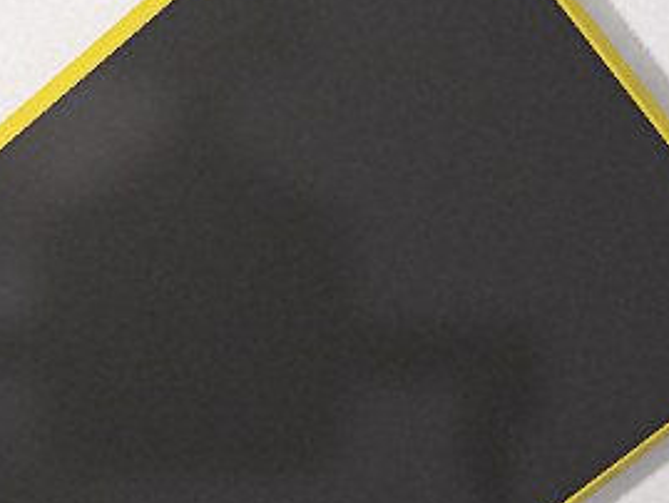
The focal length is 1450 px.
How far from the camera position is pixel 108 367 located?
0.501ft

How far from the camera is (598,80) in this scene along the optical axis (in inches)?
6.02

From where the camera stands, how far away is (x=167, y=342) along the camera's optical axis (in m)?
0.153

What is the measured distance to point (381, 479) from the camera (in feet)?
0.517

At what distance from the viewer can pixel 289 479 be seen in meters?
0.157

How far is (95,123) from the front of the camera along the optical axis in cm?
14.9

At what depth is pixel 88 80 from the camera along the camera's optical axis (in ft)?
0.485

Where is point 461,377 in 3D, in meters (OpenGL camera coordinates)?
(0.013, -0.013, -0.156)

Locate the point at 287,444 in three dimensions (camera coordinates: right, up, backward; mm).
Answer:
(-5, -21, -156)

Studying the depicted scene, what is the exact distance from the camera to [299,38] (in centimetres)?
14.9

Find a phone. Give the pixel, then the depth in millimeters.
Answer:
(128, 424), 154 millimeters
